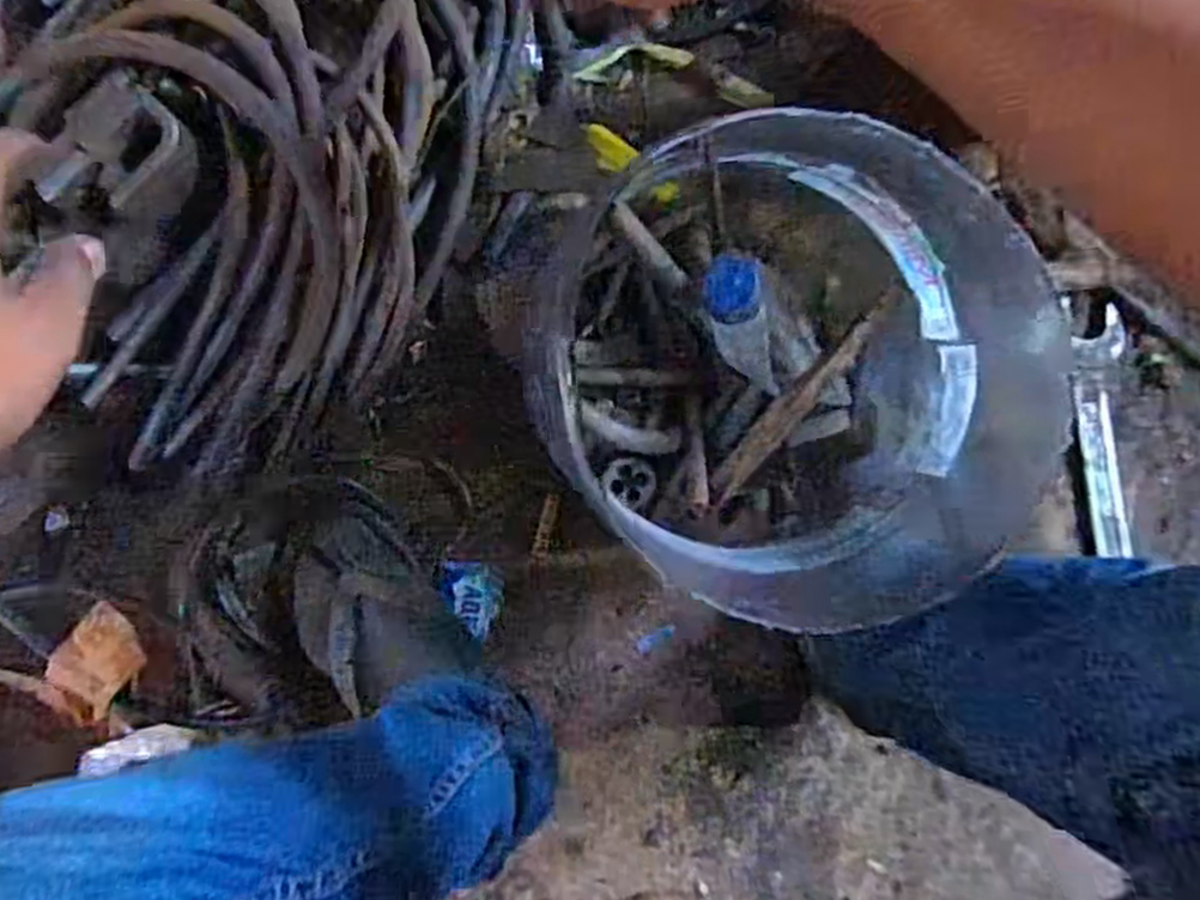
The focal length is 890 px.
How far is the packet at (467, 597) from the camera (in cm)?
66.9
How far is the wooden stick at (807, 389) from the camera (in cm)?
54.3
